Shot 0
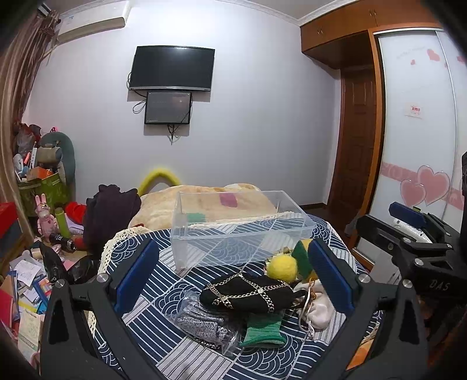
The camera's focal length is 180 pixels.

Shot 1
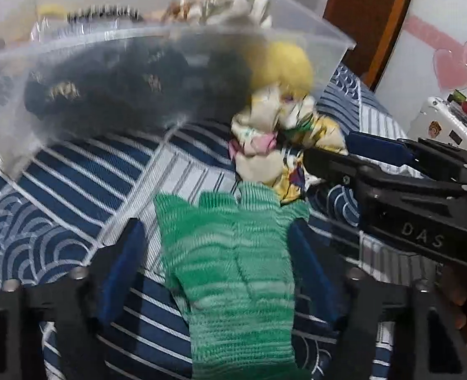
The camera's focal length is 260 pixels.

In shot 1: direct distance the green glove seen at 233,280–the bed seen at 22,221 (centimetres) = 11.5
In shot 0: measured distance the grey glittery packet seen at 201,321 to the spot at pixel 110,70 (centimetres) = 184.0
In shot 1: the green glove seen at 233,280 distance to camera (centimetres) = 9.7
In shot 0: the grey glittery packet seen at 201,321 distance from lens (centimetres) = 17.3
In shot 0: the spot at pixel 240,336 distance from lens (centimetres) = 17.6
